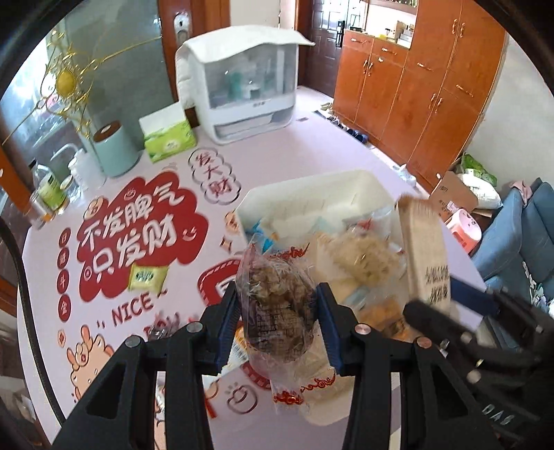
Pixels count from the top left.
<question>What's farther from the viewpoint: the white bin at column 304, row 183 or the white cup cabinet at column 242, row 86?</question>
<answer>the white cup cabinet</answer>
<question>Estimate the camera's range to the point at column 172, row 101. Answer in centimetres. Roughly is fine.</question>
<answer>49 centimetres</answer>
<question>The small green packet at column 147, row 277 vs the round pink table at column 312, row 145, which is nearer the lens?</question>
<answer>the small green packet</answer>
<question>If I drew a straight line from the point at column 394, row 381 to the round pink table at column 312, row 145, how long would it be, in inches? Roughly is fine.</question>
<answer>21 inches</answer>
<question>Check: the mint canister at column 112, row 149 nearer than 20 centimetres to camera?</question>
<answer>nope</answer>
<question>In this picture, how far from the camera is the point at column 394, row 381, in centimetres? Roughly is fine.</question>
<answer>19 centimetres</answer>
